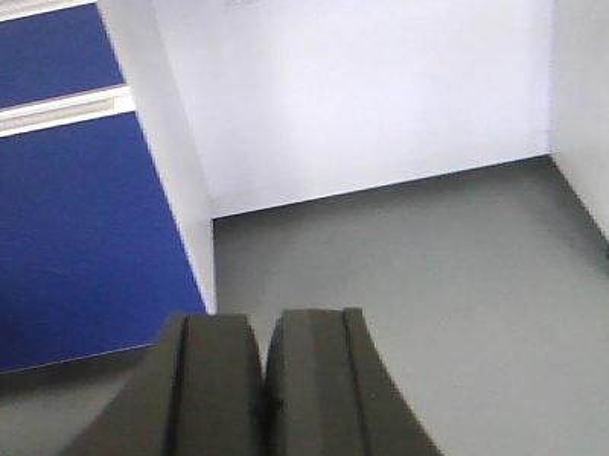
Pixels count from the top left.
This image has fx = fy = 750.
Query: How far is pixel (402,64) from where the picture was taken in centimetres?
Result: 131 cm
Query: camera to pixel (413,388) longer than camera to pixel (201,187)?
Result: no
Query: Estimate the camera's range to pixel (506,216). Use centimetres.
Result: 139 cm
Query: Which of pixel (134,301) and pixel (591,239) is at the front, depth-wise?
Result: pixel (134,301)
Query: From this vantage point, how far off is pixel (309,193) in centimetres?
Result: 147 cm
